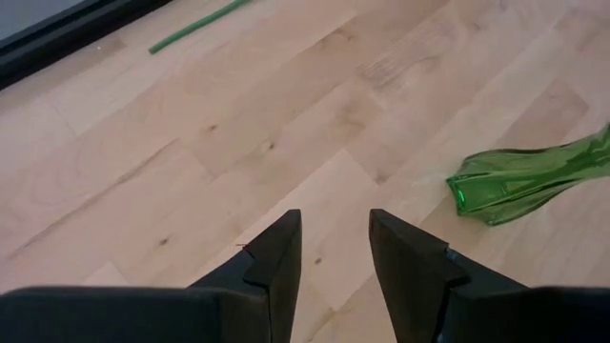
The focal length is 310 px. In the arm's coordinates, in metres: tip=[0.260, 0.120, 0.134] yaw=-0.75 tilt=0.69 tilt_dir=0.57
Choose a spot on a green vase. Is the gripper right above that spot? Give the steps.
Green vase: pixel (534, 181)
Spot straight below the gripper: (286, 254)
Error right in the image ≈ 0.168 m
Error up in the image ≈ 0.046 m
Image right, in the arm's axes = (cos(yaw), sin(yaw)) = (cos(-0.75), sin(-0.75)) = (0.732, -0.682)
Image up, in the arm's axes = (-sin(yaw), cos(yaw)) = (0.682, 0.732)
Move = error right · image right + error up · image up = 0.168 · (0.732, -0.682) + 0.046 · (0.682, 0.732) = (0.154, -0.081) m
Target = tip + move = (0.260, 0.120) + (0.154, -0.081) = (0.414, 0.039) m
Distance to move = √(0.154² + (-0.081)²) = 0.174 m
Lined up (within 0.02 m)? 0.174 ≥ 0.02, so no
